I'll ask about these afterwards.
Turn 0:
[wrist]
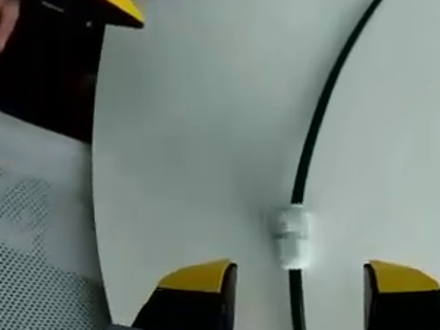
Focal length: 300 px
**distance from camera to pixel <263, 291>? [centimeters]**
15.2

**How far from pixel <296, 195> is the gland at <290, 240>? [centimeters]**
2.5

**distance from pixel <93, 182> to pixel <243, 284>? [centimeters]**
14.9

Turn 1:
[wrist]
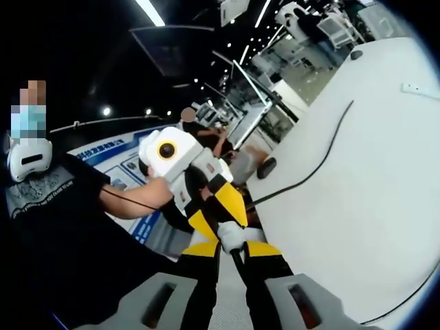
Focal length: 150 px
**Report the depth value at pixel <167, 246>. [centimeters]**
123.4

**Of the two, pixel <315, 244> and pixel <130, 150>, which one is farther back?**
pixel <130, 150>

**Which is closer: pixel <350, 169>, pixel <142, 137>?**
pixel <350, 169>

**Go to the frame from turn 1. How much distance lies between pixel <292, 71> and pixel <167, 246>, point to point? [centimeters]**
521.8

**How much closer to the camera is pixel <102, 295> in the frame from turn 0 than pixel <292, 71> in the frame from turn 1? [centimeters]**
323.1

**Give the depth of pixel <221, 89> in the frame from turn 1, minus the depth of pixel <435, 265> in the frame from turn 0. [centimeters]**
448.4

